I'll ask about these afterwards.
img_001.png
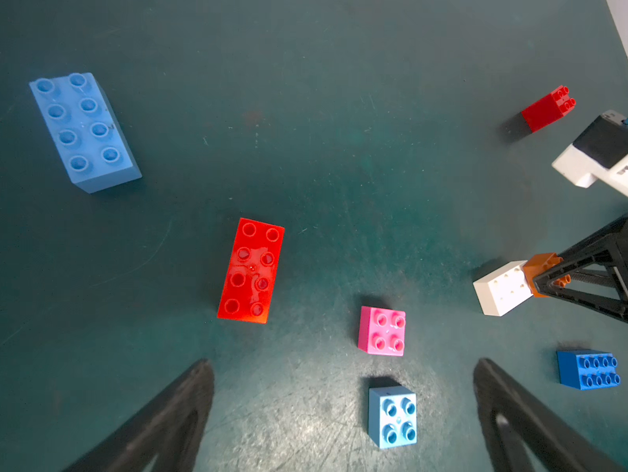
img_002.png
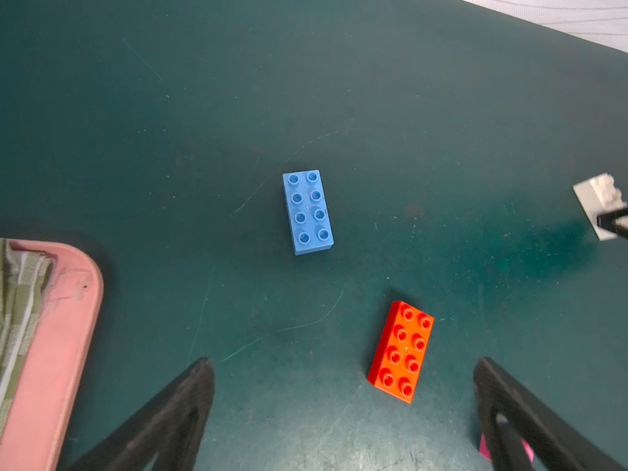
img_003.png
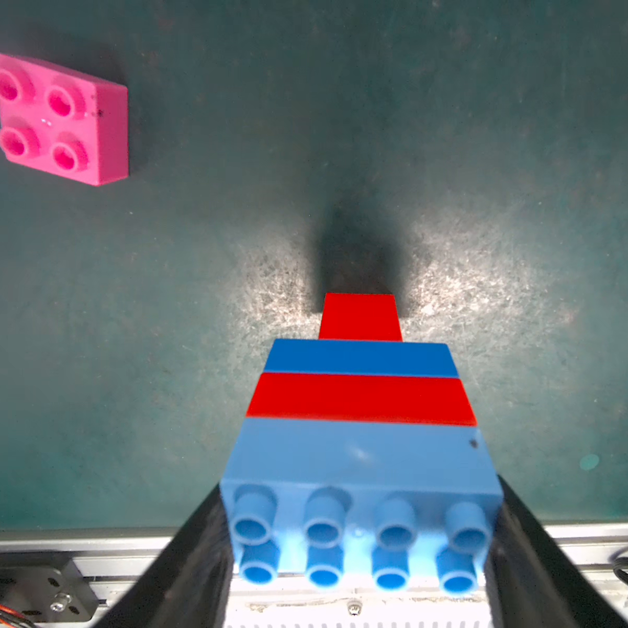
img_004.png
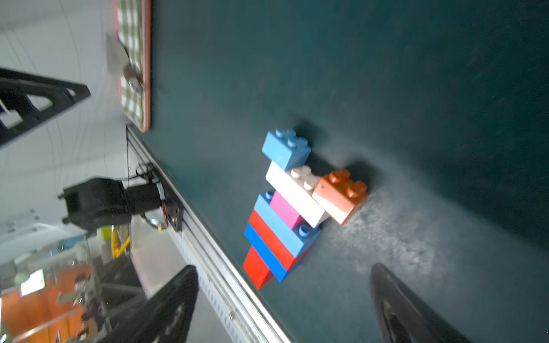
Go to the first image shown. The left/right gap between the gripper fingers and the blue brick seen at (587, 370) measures 10 inches to the right.
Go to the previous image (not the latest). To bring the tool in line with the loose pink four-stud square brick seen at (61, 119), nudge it left.
